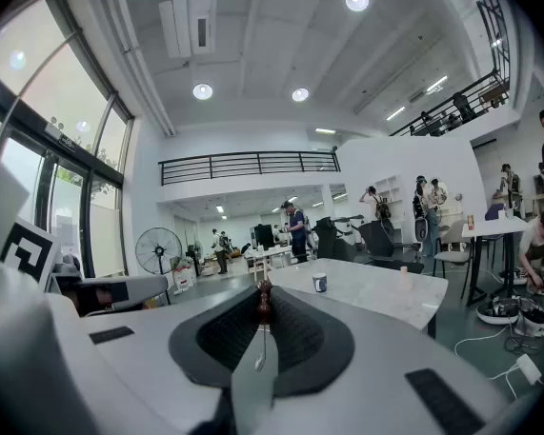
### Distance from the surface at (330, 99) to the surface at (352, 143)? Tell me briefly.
Roughly 8.5 ft in a straight line.

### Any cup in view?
yes

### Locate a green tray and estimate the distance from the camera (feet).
There isn't a green tray in this view.

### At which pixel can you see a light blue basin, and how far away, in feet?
I can't answer that: there isn't a light blue basin in the photo.

